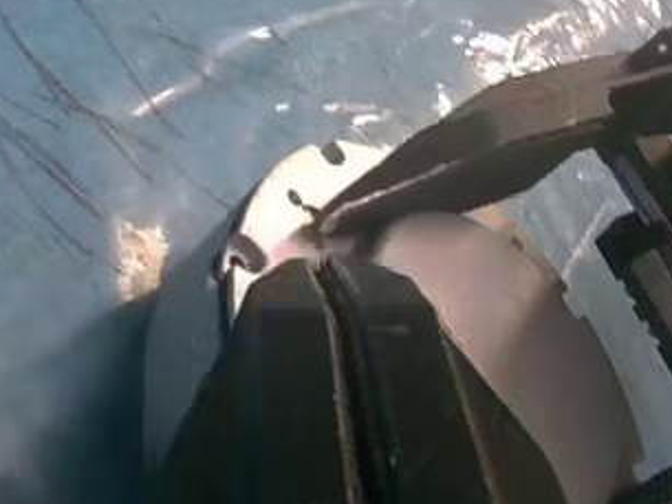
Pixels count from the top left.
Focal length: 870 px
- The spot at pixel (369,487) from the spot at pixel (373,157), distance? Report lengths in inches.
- Roughly 3.7 in.
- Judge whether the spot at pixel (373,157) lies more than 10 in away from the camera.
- Nope.
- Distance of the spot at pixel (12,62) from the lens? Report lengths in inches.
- Roughly 6.7 in.
